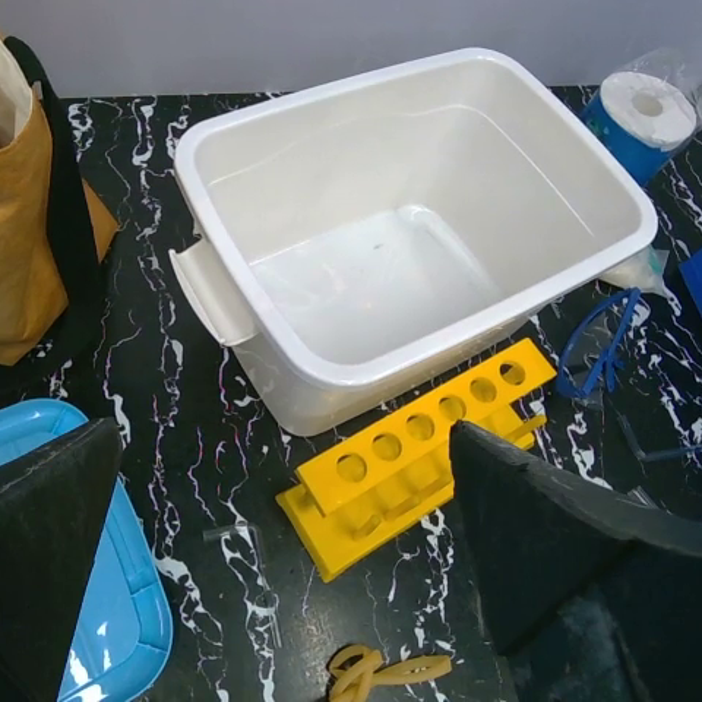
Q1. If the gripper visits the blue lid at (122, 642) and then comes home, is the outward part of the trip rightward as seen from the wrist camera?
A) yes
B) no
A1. B) no

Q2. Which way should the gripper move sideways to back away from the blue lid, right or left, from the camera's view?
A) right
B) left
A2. A) right

